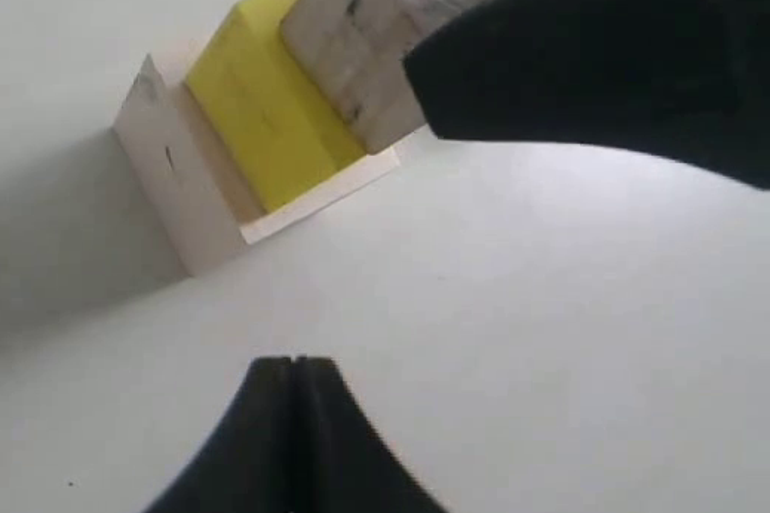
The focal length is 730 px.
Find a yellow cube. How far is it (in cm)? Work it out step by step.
Pixel: (287, 138)
Opposite edges: (237, 3), (339, 169)
Size in pixels = √((339 − 237)² + (169 − 3)²) = 195 px
Physical size ≈ 5.8 cm
Distance from the camera = focal length × physical size / size in pixels = 730 × 5.8 / 195 = 21.7 cm
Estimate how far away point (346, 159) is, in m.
0.216
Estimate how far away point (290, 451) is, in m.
0.094
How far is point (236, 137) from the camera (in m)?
0.260
